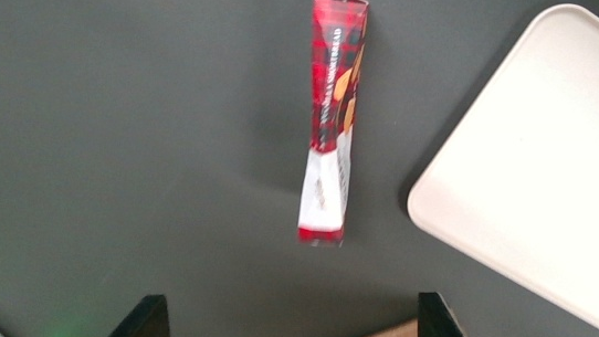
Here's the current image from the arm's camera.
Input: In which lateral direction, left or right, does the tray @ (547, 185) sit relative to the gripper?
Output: In the photo, the tray is found to the right of the gripper.
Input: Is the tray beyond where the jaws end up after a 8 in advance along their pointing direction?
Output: yep
